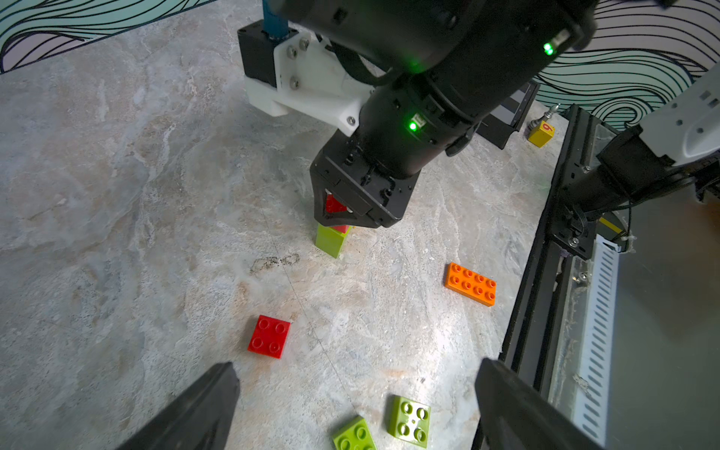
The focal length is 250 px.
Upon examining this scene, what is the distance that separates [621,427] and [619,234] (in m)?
0.281

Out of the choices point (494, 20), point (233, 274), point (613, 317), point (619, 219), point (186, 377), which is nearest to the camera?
point (494, 20)

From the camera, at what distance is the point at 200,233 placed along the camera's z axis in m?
0.293

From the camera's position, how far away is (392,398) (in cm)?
25.8

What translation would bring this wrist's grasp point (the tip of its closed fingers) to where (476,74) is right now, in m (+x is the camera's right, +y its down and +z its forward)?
(0.056, -0.118, 0.022)

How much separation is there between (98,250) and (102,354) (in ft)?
0.331

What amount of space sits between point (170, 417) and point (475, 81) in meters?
0.163

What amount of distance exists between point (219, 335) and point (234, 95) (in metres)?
0.333

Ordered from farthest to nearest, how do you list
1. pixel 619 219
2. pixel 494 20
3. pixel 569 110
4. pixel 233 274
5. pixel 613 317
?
pixel 569 110 > pixel 619 219 > pixel 613 317 > pixel 233 274 > pixel 494 20

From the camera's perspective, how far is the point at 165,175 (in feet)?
1.034

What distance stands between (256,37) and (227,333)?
24.2cm

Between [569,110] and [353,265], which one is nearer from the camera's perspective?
[353,265]

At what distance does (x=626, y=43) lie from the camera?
0.493 metres

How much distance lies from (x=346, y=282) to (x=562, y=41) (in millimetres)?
255

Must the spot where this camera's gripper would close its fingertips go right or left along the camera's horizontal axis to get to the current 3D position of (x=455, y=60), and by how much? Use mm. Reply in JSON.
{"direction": "right", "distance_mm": 47}

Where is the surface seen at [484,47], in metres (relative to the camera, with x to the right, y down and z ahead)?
(0.056, -0.074, 0.109)

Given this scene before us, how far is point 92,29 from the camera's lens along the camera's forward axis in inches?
15.88

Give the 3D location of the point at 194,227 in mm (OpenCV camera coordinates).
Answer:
(-187, -2, 294)

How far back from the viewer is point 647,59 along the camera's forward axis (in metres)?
0.498

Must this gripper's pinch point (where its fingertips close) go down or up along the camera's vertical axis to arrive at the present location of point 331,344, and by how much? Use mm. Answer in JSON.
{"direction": "down", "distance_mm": 64}

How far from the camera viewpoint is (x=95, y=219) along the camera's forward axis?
10.92 inches

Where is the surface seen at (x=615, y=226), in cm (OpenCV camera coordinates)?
(44.0, -0.4, 42.7)

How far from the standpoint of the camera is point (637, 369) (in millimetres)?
325

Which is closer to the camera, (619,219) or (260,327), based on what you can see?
(260,327)

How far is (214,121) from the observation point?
0.366 metres

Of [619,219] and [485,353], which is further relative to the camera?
[619,219]

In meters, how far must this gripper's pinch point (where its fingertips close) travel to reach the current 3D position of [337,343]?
0.187
